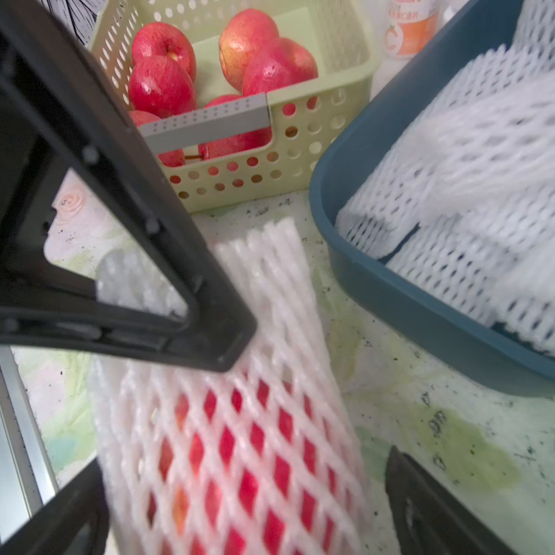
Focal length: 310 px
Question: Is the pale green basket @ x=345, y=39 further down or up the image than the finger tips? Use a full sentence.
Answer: The pale green basket @ x=345, y=39 is further up in the image.

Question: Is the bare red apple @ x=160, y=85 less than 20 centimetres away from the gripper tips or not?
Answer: no

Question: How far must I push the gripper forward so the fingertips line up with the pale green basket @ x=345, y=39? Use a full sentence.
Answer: Along the gripper's pointing direction, the pale green basket @ x=345, y=39 lies ahead of the fingertips by 20.4 centimetres.

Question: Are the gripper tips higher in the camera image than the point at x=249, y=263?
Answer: No.

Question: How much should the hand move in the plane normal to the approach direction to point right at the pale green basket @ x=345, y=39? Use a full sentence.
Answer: The sideways and vertical offset from the gripper's axis to the pale green basket @ x=345, y=39 is 6.2 centimetres to the right and 13.7 centimetres up.

